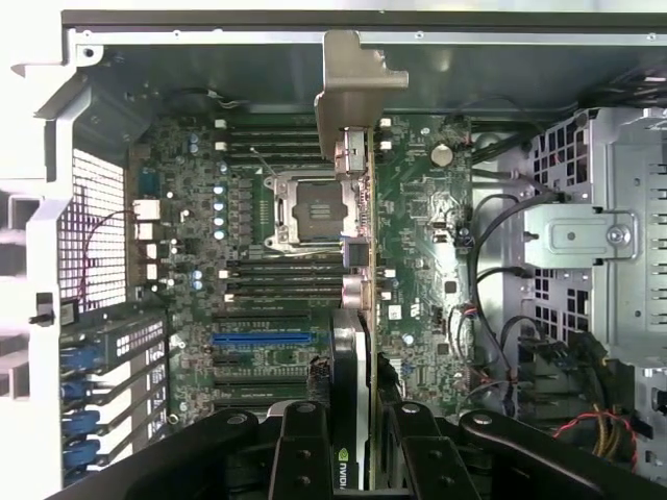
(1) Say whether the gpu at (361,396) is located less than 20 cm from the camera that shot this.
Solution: Yes.
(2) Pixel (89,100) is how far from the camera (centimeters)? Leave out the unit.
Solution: 24.3
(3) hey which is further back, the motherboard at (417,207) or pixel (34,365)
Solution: motherboard at (417,207)
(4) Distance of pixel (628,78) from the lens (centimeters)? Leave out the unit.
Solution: 30.7
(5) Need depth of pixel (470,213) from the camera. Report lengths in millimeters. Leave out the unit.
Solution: 384
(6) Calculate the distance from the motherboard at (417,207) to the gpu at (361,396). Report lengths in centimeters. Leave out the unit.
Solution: 27.7
